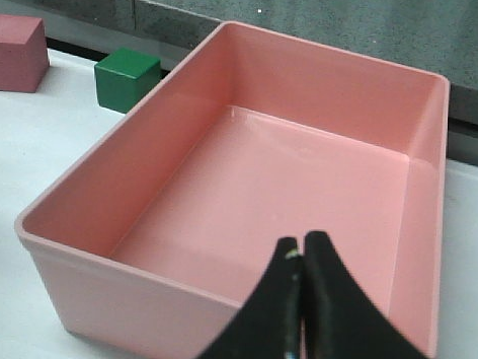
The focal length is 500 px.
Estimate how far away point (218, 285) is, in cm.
37.6
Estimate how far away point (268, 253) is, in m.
0.408
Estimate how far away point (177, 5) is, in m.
0.547
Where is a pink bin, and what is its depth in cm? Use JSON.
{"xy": [232, 209], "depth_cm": 43.9}
